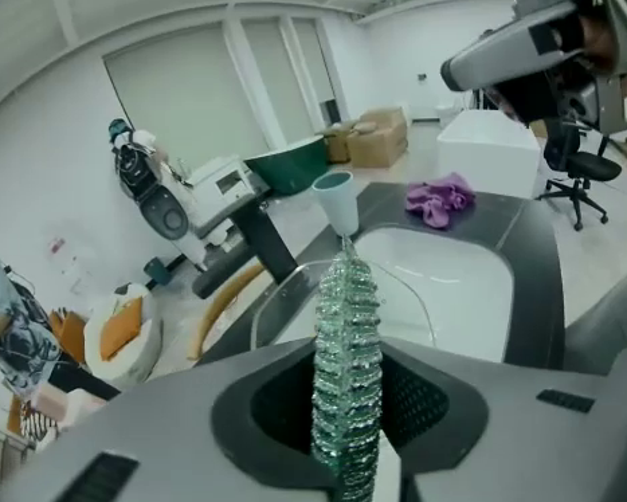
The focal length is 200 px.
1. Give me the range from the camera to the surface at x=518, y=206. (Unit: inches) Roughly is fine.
12
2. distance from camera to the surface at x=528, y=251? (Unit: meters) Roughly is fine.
0.23
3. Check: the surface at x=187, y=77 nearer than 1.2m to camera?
No.
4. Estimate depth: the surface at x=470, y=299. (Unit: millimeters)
244
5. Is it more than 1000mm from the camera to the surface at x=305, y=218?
Yes.
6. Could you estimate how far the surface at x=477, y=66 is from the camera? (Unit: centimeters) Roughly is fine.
7
